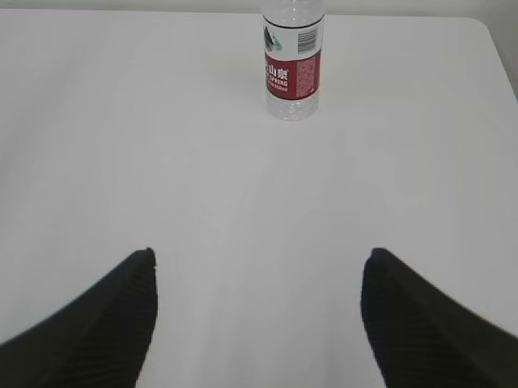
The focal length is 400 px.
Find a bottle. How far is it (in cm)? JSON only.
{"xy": [294, 22], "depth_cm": 37.8}
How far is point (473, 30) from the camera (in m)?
0.574
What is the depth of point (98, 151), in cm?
45.7
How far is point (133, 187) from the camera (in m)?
0.421
